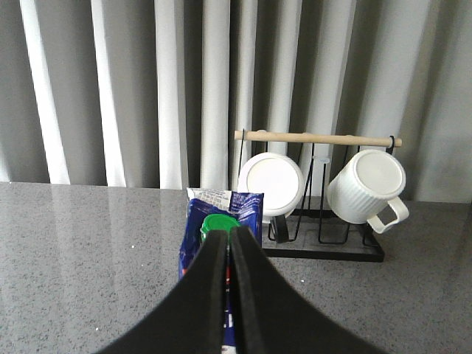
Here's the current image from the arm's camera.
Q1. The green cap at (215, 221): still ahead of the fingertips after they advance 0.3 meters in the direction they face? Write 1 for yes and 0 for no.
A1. 0

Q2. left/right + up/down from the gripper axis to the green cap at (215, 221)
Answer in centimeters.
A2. Left by 1.2 centimeters and down by 6.1 centimeters

